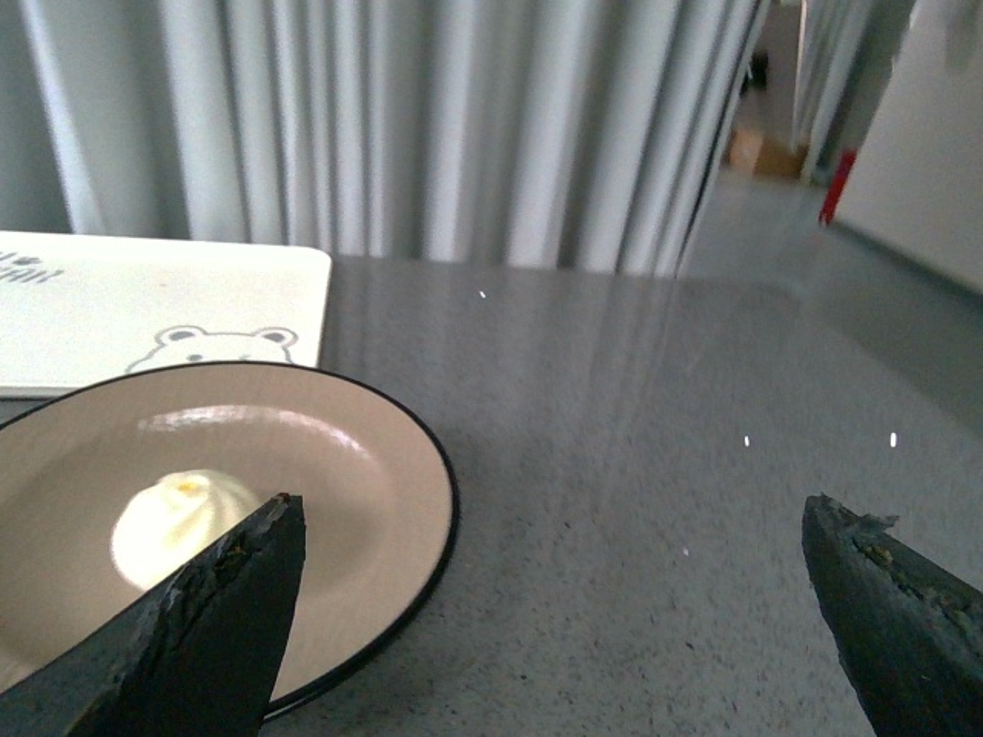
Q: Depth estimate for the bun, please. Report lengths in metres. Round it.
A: 0.24
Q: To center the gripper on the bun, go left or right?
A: left
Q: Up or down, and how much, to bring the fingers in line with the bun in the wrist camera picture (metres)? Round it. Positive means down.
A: +0.10
